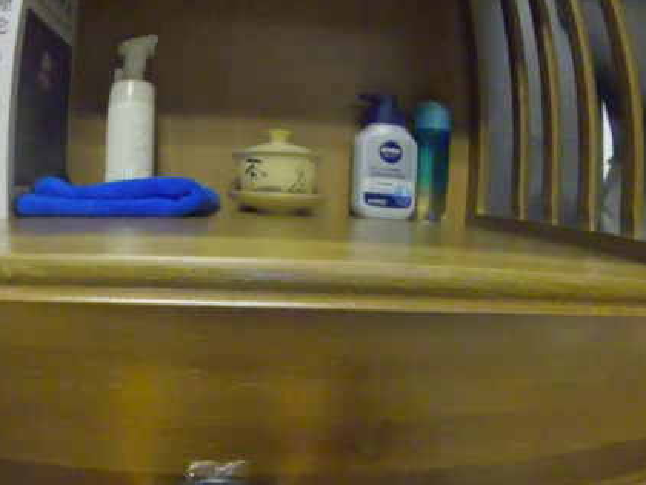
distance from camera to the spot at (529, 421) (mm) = 156
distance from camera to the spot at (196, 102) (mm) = 467
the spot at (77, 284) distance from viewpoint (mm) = 133
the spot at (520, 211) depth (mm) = 433
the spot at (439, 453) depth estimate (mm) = 150
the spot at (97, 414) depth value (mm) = 126
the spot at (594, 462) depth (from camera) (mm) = 166
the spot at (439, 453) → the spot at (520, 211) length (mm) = 337
